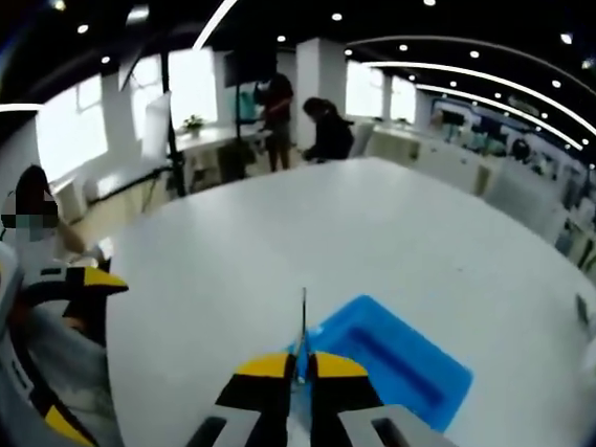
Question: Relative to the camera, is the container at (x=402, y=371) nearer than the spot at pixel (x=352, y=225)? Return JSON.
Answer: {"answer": true}

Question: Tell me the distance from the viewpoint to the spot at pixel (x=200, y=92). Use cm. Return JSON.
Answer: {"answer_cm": 337.8}

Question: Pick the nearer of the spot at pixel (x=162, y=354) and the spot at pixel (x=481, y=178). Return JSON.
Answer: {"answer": "spot at pixel (x=162, y=354)"}

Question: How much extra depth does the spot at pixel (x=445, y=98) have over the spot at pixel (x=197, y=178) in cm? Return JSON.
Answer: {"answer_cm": 214.0}

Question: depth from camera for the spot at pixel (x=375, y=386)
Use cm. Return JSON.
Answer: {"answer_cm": 18.4}

